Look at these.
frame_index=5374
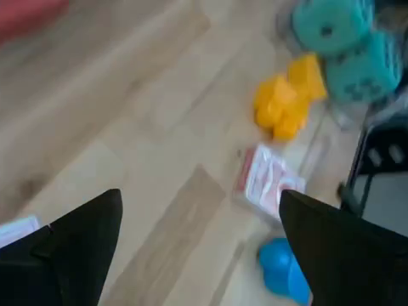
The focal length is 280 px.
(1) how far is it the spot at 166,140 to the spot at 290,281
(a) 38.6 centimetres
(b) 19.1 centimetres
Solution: (b) 19.1 centimetres
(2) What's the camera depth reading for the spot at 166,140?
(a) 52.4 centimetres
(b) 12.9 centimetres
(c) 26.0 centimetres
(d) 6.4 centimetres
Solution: (c) 26.0 centimetres
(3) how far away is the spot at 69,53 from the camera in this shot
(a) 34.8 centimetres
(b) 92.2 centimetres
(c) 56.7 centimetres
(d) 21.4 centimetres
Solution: (d) 21.4 centimetres
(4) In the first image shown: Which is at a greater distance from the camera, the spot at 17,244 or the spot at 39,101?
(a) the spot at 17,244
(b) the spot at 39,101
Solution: (b) the spot at 39,101
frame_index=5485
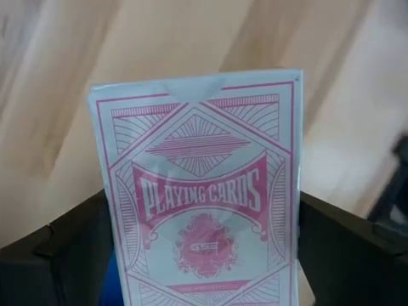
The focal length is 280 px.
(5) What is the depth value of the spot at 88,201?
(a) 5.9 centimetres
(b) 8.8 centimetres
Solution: (b) 8.8 centimetres
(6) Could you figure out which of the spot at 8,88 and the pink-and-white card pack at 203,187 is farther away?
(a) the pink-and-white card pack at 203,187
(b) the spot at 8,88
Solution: (b) the spot at 8,88
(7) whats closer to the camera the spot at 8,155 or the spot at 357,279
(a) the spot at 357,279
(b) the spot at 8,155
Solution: (a) the spot at 357,279
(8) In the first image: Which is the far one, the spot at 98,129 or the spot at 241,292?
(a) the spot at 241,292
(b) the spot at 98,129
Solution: (a) the spot at 241,292
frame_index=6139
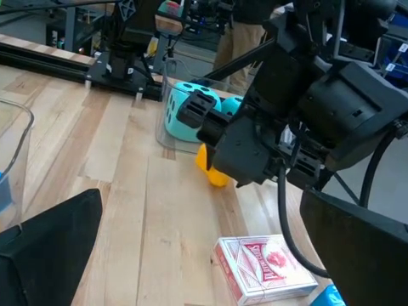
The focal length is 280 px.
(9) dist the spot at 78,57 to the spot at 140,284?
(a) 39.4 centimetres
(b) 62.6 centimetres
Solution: (b) 62.6 centimetres
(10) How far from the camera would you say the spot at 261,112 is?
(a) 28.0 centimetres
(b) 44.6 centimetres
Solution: (a) 28.0 centimetres
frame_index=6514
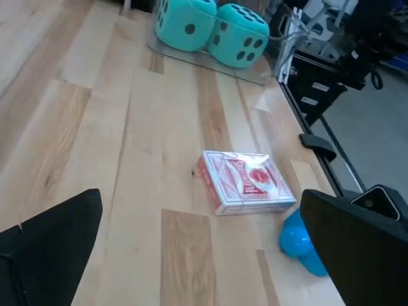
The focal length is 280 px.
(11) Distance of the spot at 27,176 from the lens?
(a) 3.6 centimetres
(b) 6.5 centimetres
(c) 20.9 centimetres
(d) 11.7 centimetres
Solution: (c) 20.9 centimetres
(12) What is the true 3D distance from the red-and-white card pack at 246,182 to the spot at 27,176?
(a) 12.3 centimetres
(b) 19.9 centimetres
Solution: (b) 19.9 centimetres
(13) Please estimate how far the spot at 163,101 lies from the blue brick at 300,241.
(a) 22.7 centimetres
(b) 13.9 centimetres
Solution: (a) 22.7 centimetres
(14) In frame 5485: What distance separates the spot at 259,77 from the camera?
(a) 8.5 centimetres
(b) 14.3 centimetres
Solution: (a) 8.5 centimetres
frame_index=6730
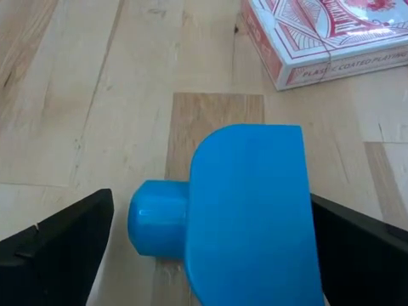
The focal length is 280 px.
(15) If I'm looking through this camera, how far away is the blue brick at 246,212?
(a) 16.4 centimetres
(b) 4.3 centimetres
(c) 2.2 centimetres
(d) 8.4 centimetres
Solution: (d) 8.4 centimetres
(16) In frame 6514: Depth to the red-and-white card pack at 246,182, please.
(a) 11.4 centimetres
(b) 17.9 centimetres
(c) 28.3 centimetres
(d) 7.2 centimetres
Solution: (c) 28.3 centimetres
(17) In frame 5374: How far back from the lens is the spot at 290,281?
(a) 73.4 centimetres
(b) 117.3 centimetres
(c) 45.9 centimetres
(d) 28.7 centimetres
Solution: (d) 28.7 centimetres
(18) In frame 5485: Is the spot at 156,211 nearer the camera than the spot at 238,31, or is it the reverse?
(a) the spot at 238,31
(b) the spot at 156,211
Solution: (b) the spot at 156,211
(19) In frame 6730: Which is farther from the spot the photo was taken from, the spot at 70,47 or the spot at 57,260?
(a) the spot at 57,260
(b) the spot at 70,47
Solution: (b) the spot at 70,47
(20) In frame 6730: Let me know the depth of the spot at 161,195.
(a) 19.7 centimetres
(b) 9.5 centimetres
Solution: (b) 9.5 centimetres
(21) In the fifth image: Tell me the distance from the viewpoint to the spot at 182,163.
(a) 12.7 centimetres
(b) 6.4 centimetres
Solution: (a) 12.7 centimetres
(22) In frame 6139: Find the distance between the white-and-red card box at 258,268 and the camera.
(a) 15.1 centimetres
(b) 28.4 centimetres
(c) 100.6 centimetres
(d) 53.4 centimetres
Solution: (b) 28.4 centimetres
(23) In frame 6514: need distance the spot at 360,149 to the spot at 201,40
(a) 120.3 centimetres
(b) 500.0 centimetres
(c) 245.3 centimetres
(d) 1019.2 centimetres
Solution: (c) 245.3 centimetres
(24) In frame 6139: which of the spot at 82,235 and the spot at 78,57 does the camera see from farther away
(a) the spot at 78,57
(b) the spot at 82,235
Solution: (a) the spot at 78,57
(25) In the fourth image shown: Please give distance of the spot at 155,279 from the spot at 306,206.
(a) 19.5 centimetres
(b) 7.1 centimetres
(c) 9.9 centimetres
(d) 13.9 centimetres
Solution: (d) 13.9 centimetres
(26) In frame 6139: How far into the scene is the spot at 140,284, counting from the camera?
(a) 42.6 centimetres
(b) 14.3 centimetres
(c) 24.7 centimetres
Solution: (c) 24.7 centimetres
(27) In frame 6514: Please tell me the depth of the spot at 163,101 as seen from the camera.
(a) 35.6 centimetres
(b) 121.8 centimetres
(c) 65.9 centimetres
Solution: (a) 35.6 centimetres
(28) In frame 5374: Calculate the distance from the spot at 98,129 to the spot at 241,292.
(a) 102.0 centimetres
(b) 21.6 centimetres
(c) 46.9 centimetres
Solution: (b) 21.6 centimetres
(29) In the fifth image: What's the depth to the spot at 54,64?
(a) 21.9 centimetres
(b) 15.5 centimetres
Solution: (b) 15.5 centimetres
